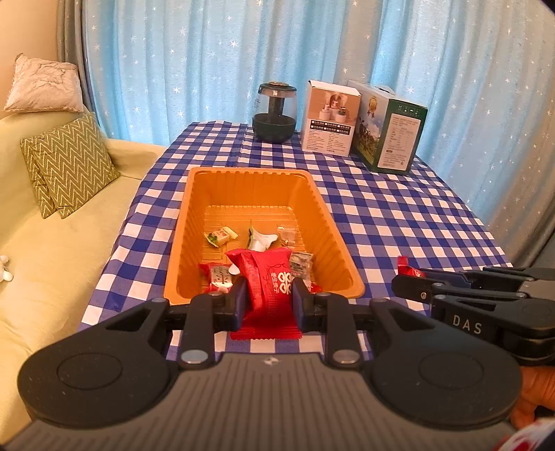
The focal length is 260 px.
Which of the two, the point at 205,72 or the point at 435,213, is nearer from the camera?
the point at 435,213

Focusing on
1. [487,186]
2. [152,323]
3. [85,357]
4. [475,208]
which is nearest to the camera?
[85,357]

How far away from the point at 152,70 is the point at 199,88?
27.2cm

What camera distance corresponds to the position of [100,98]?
1044 millimetres

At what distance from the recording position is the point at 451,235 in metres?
0.471

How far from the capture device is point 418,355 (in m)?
0.054

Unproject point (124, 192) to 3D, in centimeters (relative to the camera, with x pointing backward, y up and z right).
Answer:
(-102.2, 12.1, -65.2)

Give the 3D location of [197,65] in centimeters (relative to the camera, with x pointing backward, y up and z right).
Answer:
(-90.7, 63.9, -30.3)

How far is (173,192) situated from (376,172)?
49.9 centimetres

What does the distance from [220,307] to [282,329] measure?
0.061m

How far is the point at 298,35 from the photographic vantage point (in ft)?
2.453

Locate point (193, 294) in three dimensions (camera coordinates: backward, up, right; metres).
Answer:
(-0.290, -0.088, -0.092)

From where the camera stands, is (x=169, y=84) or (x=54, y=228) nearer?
(x=54, y=228)

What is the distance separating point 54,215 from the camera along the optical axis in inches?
33.30

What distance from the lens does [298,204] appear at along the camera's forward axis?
0.458m

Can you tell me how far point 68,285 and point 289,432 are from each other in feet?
3.010

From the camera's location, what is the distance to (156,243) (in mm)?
373

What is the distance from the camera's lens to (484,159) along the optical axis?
30.85 inches

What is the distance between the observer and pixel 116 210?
93.3 centimetres

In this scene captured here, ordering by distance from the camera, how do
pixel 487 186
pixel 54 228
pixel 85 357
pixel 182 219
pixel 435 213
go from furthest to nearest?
pixel 487 186 → pixel 54 228 → pixel 435 213 → pixel 182 219 → pixel 85 357

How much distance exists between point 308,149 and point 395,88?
0.442 m

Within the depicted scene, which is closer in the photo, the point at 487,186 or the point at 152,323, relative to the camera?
the point at 152,323

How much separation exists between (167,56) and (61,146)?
0.595 metres
